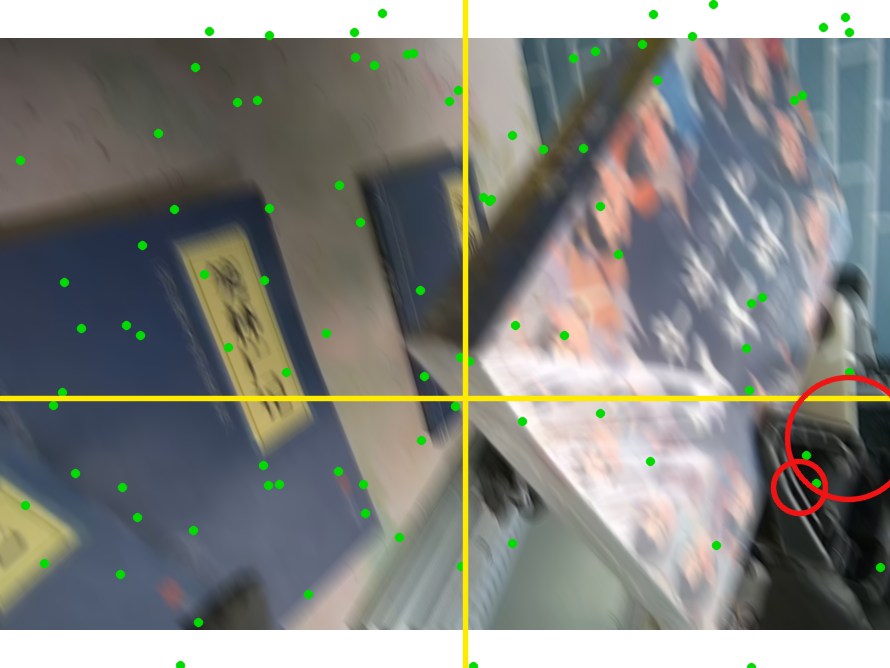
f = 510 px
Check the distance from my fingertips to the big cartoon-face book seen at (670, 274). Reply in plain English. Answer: 4.9 inches in a straight line.
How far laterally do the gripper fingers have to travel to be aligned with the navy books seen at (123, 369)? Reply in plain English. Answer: Looks like 5.7 inches left.
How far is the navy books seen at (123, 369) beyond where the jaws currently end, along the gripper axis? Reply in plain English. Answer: Roughly 3.9 inches.
